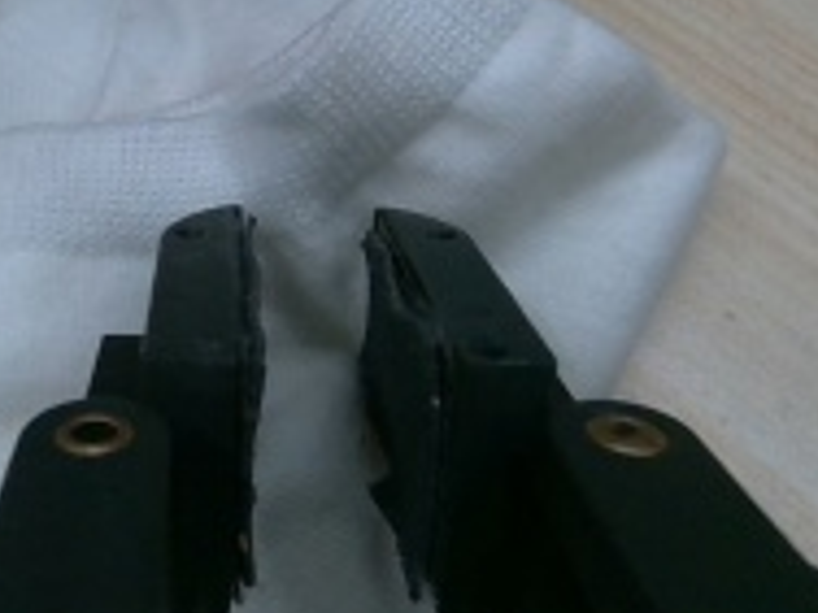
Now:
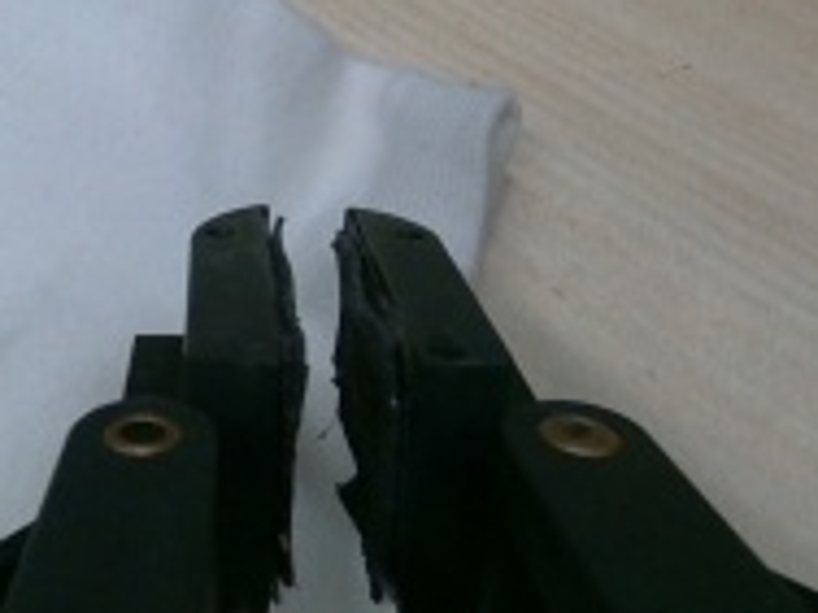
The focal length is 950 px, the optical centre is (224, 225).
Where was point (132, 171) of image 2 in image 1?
hidden
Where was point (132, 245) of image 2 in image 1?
hidden
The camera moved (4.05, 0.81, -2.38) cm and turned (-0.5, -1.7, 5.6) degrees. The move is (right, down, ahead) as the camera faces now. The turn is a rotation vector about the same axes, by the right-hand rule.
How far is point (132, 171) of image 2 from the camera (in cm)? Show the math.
Same point in image 1: hidden, so can't triangulate
Depth by eye: about 14.6 cm
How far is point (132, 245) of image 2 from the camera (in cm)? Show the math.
Same point in image 1: hidden, so can't triangulate
Depth by eye: about 14.0 cm
